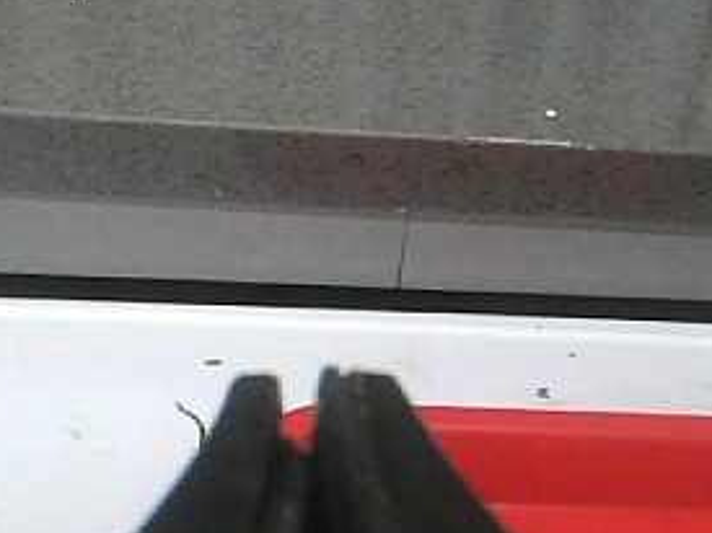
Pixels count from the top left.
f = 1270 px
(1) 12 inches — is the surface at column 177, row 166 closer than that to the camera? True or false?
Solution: False
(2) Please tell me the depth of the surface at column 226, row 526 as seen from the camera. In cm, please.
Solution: 9.1
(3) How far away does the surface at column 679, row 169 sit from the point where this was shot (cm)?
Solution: 58.0
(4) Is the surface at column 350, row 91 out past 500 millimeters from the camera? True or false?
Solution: True
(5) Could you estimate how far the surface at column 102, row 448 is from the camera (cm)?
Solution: 51.1
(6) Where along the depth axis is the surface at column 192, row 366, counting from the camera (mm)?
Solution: 563
